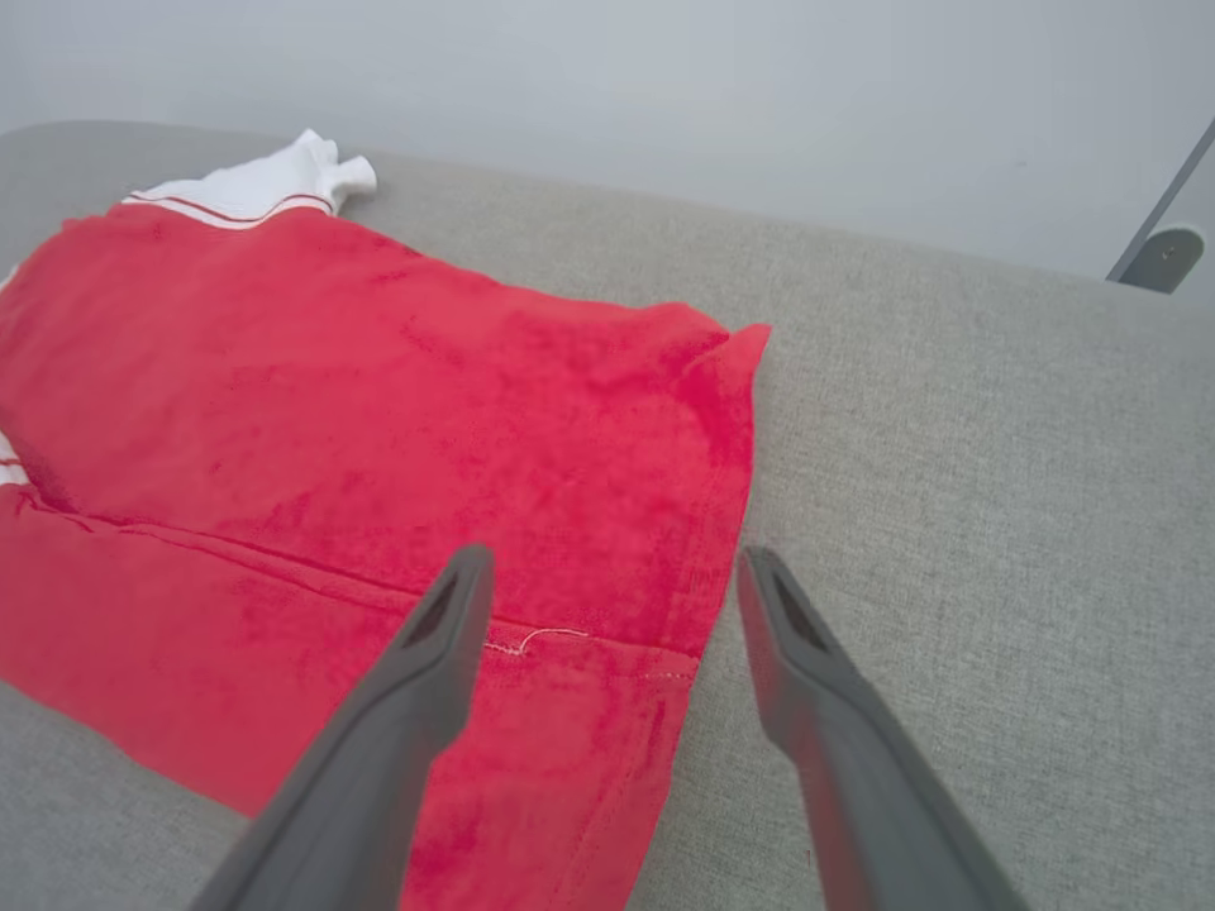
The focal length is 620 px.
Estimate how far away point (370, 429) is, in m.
0.267
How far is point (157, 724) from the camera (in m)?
0.204
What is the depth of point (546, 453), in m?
0.252
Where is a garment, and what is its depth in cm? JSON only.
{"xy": [256, 406], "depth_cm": 27.9}
